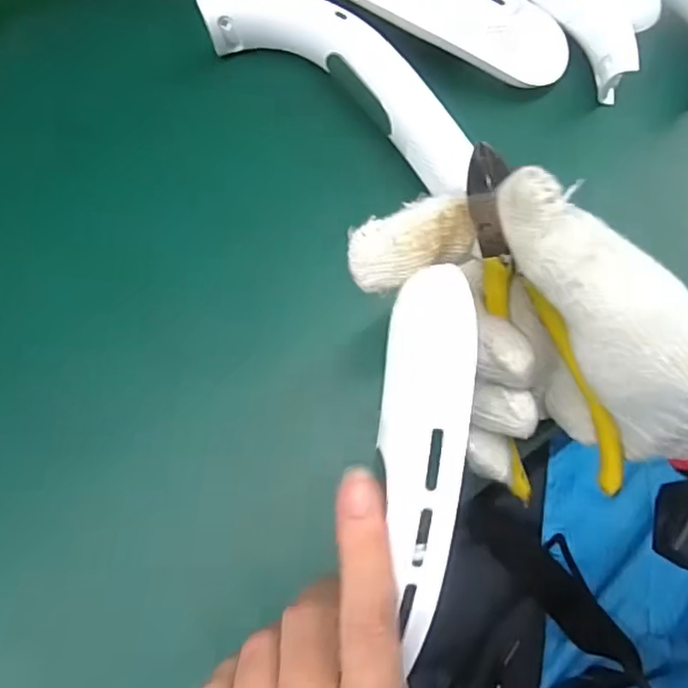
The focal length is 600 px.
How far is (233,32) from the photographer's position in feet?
1.130

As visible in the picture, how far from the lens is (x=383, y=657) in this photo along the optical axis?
0.203 m

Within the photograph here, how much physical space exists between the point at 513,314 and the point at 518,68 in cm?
20.0

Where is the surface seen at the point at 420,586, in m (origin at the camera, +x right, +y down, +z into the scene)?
(0.027, 0.081, 0.211)

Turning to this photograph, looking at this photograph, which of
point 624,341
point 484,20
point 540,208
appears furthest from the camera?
point 484,20

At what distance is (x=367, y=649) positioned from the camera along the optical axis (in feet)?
0.664

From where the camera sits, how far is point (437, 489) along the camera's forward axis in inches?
7.78

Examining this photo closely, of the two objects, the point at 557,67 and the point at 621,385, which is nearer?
the point at 621,385

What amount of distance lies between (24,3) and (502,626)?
0.582 m

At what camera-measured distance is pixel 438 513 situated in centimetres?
20.0

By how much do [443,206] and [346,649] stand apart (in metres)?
0.152

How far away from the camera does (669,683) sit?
0.351 m

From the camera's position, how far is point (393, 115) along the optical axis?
0.311 m

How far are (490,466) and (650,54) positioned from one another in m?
0.281

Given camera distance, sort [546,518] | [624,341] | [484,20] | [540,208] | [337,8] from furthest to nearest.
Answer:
[546,518] > [484,20] > [337,8] > [624,341] > [540,208]

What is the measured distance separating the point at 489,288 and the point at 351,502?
92mm

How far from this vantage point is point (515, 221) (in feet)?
0.581

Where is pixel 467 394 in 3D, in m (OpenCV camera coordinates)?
(0.039, 0.015, 0.186)

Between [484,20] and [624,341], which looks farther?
[484,20]

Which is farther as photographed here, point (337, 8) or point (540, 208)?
point (337, 8)

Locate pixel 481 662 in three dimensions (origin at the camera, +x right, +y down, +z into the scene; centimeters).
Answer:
(10.0, 22.6, 44.9)

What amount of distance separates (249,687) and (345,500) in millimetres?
74

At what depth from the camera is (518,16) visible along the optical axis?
1.124 ft
